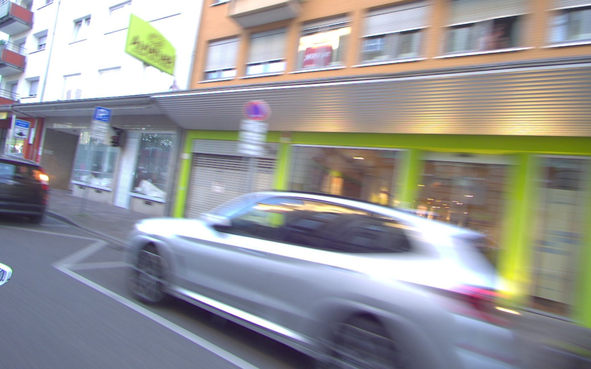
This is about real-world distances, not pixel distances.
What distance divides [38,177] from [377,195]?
44.6 feet

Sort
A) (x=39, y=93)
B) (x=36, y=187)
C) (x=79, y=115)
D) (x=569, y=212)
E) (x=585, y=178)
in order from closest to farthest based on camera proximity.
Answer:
(x=569, y=212) < (x=585, y=178) < (x=36, y=187) < (x=79, y=115) < (x=39, y=93)

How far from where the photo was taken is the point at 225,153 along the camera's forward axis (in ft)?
33.0

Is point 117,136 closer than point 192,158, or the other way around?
point 192,158

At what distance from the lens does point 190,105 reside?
9258 mm

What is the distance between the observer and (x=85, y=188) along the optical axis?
48.1ft

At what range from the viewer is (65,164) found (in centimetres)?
1827

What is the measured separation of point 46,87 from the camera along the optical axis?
1738cm

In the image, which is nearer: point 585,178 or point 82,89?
point 585,178

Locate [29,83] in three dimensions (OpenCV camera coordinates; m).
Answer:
(-17.13, -6.73, 19.42)

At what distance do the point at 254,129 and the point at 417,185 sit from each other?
3.98 meters

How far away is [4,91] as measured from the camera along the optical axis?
733 inches

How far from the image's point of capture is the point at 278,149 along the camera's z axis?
8.99 metres

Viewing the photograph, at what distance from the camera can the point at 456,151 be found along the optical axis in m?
6.75

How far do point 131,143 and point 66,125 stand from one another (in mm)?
6177

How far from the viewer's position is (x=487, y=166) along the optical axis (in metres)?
7.06

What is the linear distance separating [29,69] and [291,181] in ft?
67.7

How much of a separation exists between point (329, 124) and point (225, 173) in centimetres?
420

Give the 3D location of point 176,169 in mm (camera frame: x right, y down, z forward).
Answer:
(-4376, -799, 11031)

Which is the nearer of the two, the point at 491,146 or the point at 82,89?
the point at 491,146

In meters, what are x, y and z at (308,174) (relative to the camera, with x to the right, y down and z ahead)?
(0.37, -0.54, 9.32)

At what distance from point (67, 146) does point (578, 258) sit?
23.2 meters

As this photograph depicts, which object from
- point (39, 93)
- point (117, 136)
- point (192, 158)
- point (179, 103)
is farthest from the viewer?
point (39, 93)
